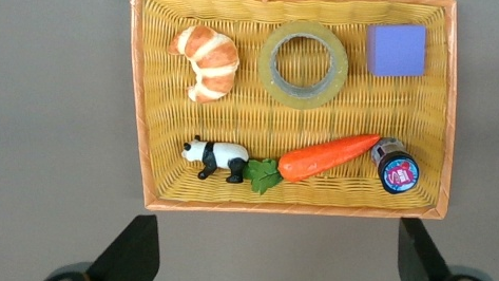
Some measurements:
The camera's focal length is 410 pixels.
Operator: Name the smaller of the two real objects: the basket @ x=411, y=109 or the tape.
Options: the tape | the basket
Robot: the tape
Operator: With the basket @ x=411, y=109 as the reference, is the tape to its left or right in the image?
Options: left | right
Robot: left
